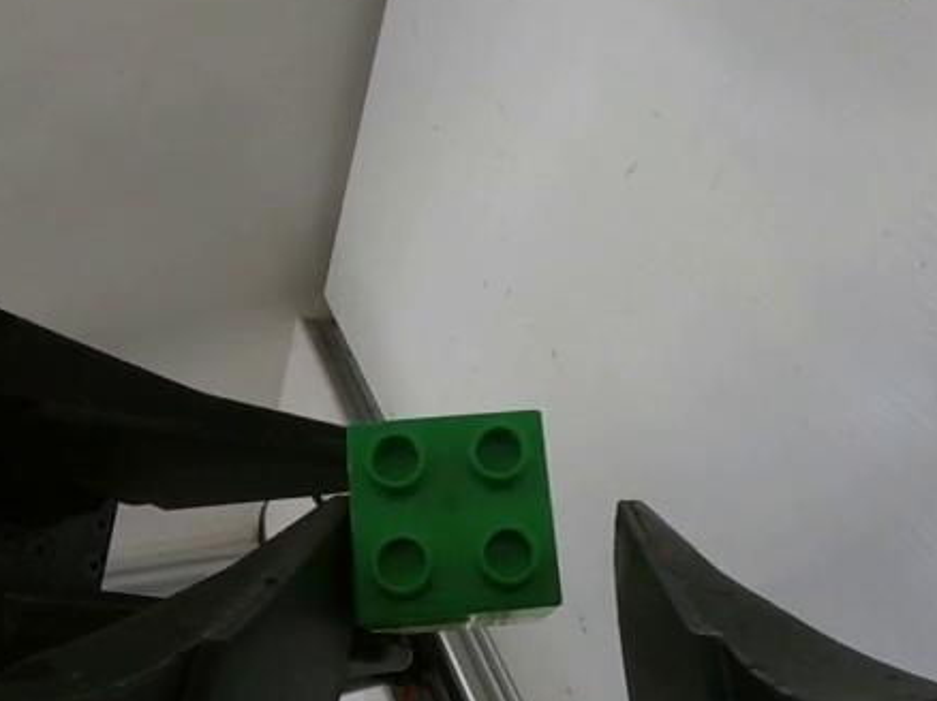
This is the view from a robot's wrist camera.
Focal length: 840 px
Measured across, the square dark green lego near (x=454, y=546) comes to 1.2 in.
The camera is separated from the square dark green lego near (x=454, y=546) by 5.0 in.
